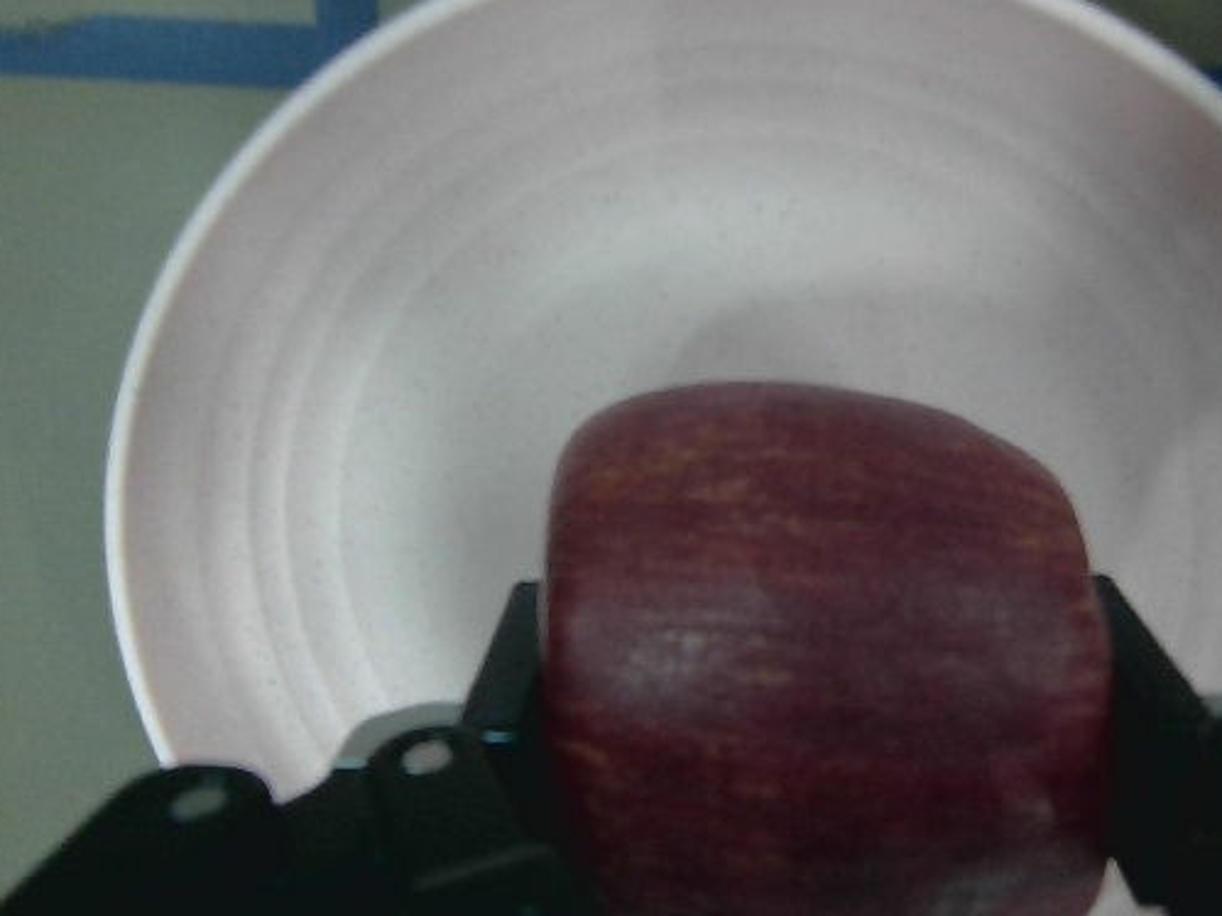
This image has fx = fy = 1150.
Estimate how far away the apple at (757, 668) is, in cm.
12.2
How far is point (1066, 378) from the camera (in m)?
0.179
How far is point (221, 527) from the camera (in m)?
0.186
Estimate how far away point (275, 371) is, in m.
0.178
